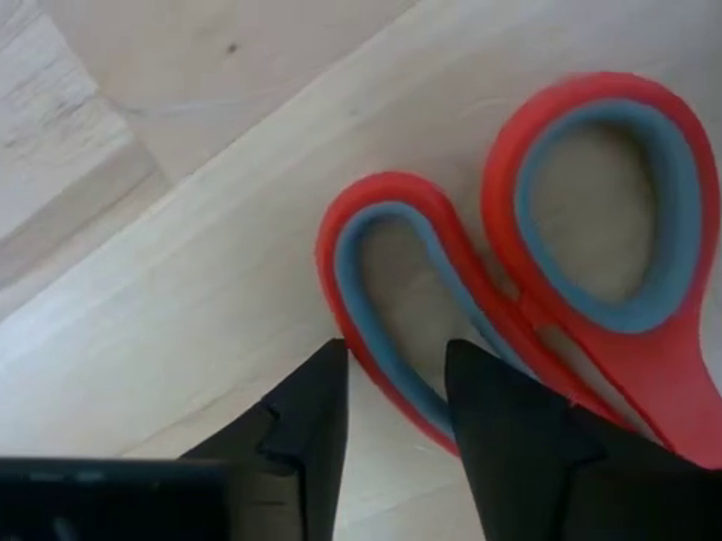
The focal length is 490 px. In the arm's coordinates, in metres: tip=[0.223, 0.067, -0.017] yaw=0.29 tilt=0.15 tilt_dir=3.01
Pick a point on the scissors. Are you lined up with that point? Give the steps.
Scissors: pixel (634, 335)
Going straight down, the gripper lands at: (384, 360)
Error right in the picture ≈ 0.048 m
Error up in the picture ≈ 0.012 m
Picture right, in the arm's axes = (cos(yaw), sin(yaw)) = (cos(0.29), sin(0.29)) = (0.958, 0.286)
Picture up, in the arm's axes = (-sin(yaw), cos(yaw)) = (-0.286, 0.958)
Move = error right × picture right + error up × picture up = 0.048 × (0.958, 0.286) + 0.012 × (-0.286, 0.958) = (0.043, 0.025) m
Goal = tip + move = (0.223, 0.067) + (0.043, 0.025) = (0.266, 0.092) m
Distance to move = √(0.043² + 0.025²) = 0.050 m
Lined up (within 0.02 m)? 0.050 ≥ 0.02, so no
